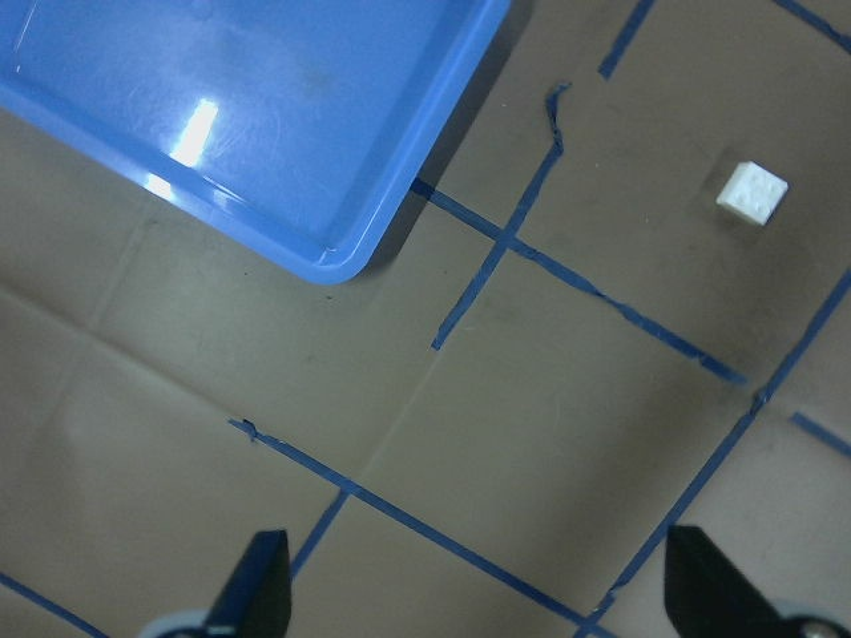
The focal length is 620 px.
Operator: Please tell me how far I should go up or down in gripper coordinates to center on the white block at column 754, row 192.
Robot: 11.6 centimetres up.
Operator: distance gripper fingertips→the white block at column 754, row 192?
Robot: Roughly 38.1 centimetres.
